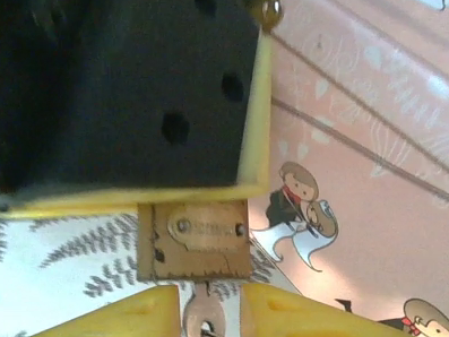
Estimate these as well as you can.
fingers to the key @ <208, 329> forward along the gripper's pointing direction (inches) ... 0.4
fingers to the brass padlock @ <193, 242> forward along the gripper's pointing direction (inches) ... 0.4
